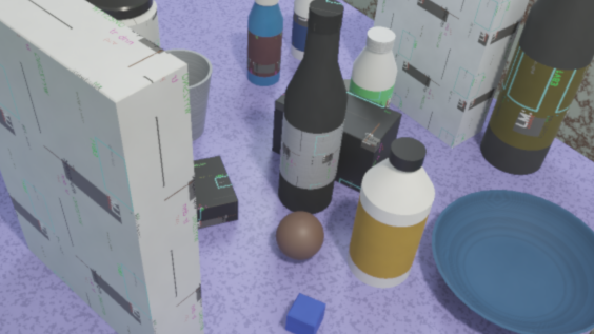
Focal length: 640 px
Question: distance camera the bottle located at [391, 216]
A rough figure will do.
Answer: Looks like 55 cm.

Question: how far is the bottle located at [391, 216] from pixel [234, 30] in real life
A rough figure will do.
Answer: Around 48 cm.

Question: Which sits closer to the camera, pixel [291, 145] or pixel [583, 86], in this frame?
Answer: The closer one is pixel [291, 145].

Question: What's the camera depth reading for pixel [234, 30]? A rough figure will do.
Answer: I'd say 93 cm.

